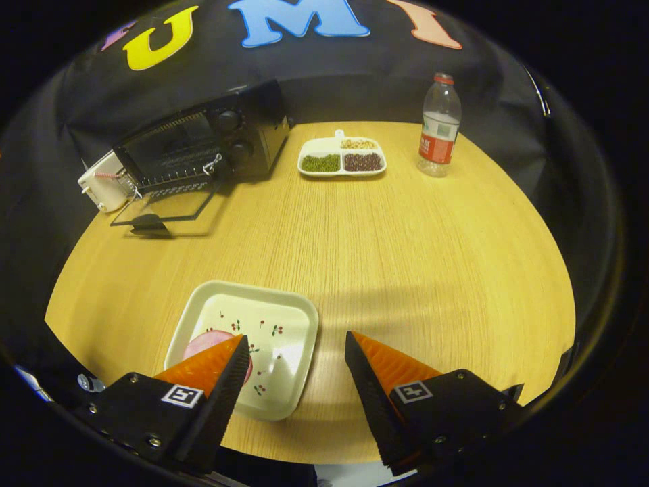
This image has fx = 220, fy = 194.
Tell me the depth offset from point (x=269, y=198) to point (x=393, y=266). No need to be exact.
-10 cm
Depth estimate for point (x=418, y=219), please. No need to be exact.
27 cm
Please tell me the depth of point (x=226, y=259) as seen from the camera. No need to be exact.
25 cm
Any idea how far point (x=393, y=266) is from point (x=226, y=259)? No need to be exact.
20 cm
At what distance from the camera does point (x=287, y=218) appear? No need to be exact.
29 cm
